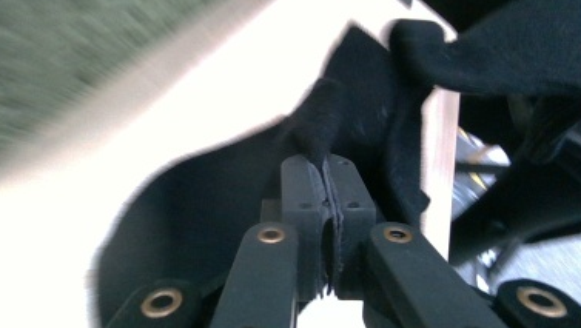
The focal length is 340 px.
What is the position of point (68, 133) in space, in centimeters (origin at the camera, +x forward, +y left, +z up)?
(12.5, 8.5, 1.2)

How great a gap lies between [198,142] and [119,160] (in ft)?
0.111

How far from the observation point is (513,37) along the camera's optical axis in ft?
0.332

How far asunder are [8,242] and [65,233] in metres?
0.015

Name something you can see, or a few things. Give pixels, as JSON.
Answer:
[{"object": "fabric", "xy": [358, 120]}]

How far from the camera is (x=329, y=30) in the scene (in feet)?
0.817

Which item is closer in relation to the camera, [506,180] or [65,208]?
[65,208]

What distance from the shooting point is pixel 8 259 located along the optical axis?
100 mm

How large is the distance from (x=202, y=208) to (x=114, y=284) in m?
0.035

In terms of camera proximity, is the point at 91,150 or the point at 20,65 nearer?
the point at 20,65

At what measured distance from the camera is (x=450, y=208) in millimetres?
218

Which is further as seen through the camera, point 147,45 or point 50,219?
point 147,45

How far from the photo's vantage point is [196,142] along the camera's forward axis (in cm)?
15.0

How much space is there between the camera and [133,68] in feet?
0.497

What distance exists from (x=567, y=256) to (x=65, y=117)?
1.883 metres

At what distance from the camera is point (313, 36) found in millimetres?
235

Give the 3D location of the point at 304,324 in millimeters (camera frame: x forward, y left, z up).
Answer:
(135, -6, -65)

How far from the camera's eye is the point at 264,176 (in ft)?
0.472
